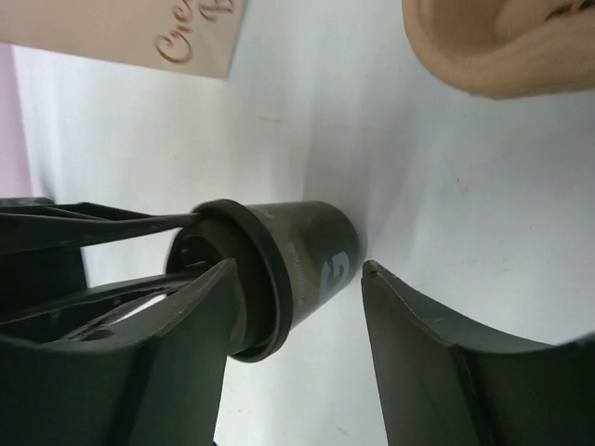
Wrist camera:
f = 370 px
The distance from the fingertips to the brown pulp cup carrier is 111 millimetres.
